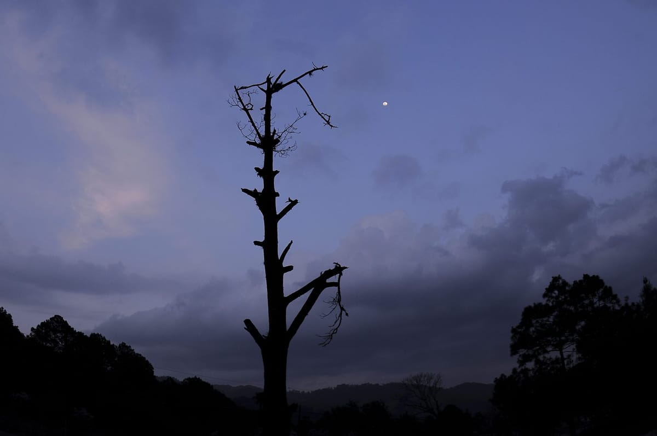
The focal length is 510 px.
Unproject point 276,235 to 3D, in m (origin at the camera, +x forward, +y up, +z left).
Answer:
(6.54, -0.23, 0.67)

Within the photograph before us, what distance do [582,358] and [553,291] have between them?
22.3 ft

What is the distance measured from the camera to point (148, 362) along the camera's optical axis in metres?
65.6

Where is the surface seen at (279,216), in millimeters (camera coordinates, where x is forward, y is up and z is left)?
(6605, 21, 641)

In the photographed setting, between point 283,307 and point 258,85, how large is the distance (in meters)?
3.29

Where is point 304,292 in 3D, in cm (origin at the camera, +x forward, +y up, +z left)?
(616, -91, 30)

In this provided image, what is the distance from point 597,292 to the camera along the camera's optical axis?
40.6 metres

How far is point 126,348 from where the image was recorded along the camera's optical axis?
214ft

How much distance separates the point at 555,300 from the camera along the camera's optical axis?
42.0 meters

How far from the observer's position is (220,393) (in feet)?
231

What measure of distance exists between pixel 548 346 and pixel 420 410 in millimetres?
34603

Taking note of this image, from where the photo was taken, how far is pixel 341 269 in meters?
6.27

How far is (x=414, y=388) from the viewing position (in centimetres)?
7250

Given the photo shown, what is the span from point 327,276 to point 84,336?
65.0 metres

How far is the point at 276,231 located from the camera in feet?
21.5

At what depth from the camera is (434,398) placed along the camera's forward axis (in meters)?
70.5
